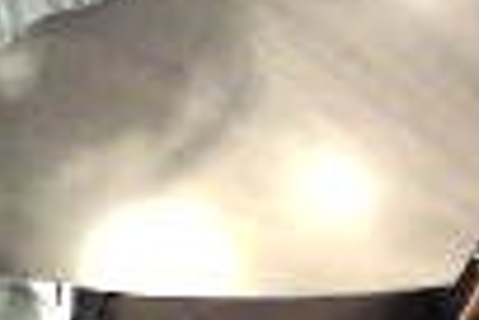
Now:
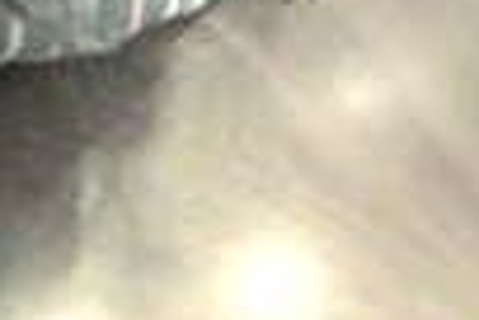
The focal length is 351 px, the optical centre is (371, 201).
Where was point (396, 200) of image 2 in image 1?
[371, 45]
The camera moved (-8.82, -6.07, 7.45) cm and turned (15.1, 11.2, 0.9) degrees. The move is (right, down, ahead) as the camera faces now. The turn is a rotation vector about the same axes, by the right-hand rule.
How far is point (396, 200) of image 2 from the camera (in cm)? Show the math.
In image 1: (371, 45)
Lens distortion: too large to triangulate
Estimated depth ≈ 27.6 cm
